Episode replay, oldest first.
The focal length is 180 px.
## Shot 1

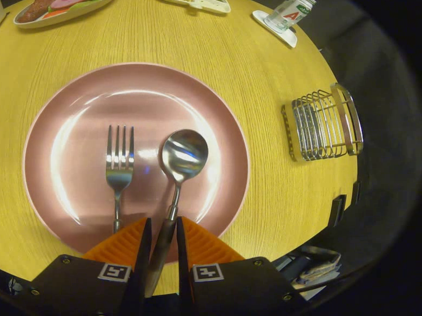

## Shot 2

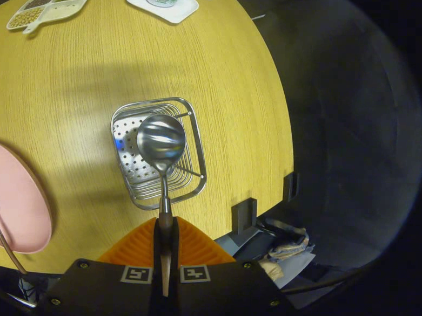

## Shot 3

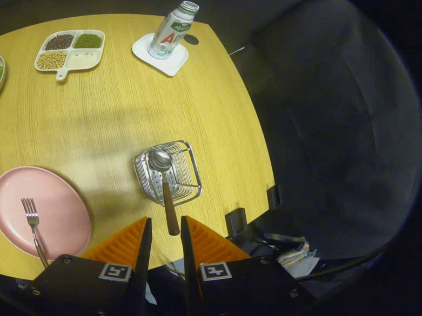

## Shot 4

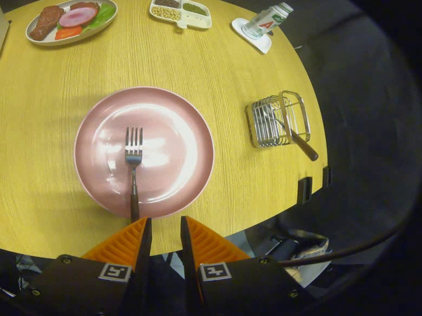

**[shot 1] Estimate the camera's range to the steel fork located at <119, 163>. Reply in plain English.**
The steel fork located at <119, 163> is at a depth of 14.0 cm.

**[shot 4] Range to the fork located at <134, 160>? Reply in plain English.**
Seen from the camera, the fork located at <134, 160> lies at a depth of 23.4 cm.

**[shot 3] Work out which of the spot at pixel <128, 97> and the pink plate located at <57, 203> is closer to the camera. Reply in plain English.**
Comparing how far the spot at pixel <128, 97> and the pink plate located at <57, 203> are from the camera, the nearer is the pink plate located at <57, 203>.

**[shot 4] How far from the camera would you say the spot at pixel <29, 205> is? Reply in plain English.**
The camera sees the spot at pixel <29, 205> at a depth of 15.5 cm.

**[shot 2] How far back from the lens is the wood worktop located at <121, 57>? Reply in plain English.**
The wood worktop located at <121, 57> lies at roughly 20.0 cm from the camera.

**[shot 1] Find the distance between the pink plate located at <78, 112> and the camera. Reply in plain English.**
The pink plate located at <78, 112> has a depth from the camera of 12.3 cm.

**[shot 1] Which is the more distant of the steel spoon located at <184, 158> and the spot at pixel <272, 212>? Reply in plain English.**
In terms of distance to the camera, between the steel spoon located at <184, 158> and the spot at pixel <272, 212> the larger belongs to the spot at pixel <272, 212>.

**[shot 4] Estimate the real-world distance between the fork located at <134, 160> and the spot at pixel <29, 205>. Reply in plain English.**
The distance of the fork located at <134, 160> from the spot at pixel <29, 205> is about 20.5 cm.

